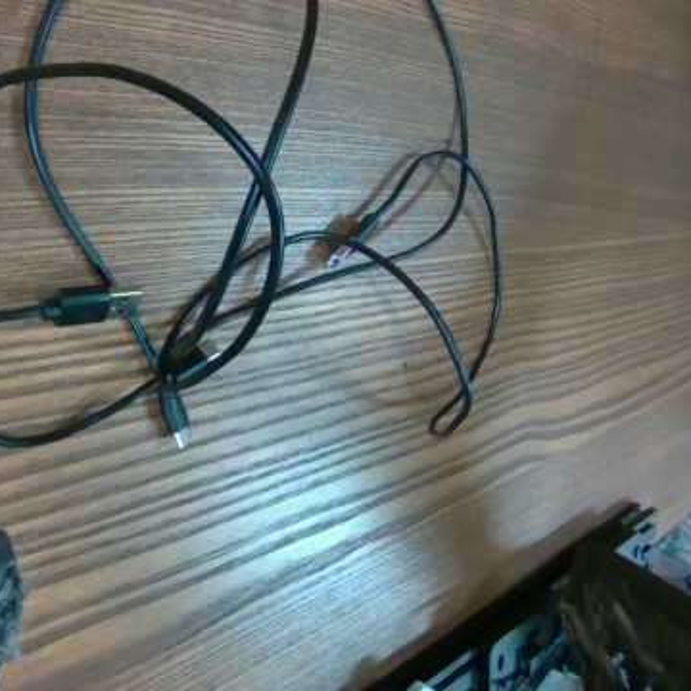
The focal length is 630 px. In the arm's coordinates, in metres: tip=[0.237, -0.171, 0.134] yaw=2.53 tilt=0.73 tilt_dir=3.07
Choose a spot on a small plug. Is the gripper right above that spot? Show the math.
Small plug: at (83, 306)
Spot straight below the gripper: (33, 404)
Offset right in the picture ≈ 0.015 m
Offset up in the picture ≈ 0.035 m
Picture right, in the arm's axes = (cos(yaw), sin(yaw)) = (cos(2.53), sin(2.53)) = (-0.819, 0.574)
Picture up, in the arm's axes = (-sin(yaw), cos(yaw)) = (-0.574, -0.819)
Move = offset right · picture right + offset up · picture up = 0.015 · (-0.819, 0.574) + 0.035 · (-0.574, -0.819) = (-0.032, -0.020) m
New position = tip + move = (0.237, -0.171) + (-0.032, -0.020) = (0.205, -0.191) m
Length of the move = √((-0.032)² + (-0.020)²) = 0.038 m
Lined up (within 0.02 m)? 0.038 ≥ 0.02, so no
